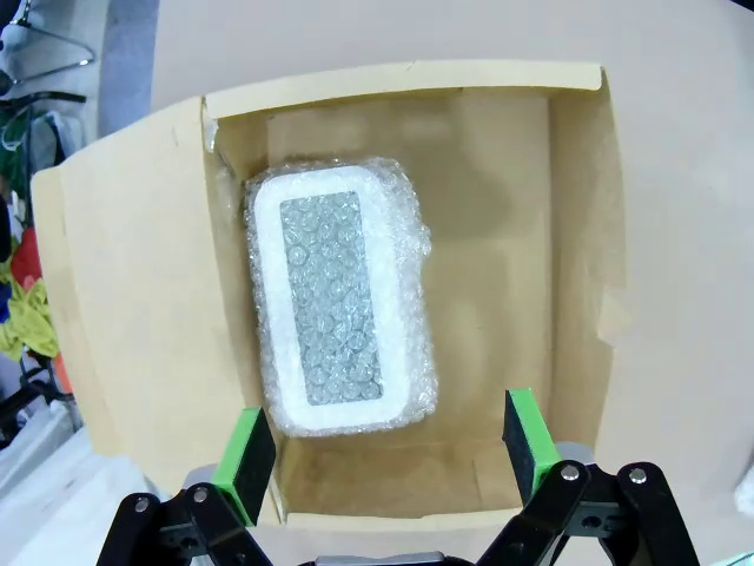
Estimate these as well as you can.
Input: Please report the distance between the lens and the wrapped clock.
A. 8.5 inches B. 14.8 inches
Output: A.
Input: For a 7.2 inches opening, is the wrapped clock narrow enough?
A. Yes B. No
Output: A.
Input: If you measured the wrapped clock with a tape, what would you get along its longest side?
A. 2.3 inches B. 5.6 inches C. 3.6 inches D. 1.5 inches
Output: B.
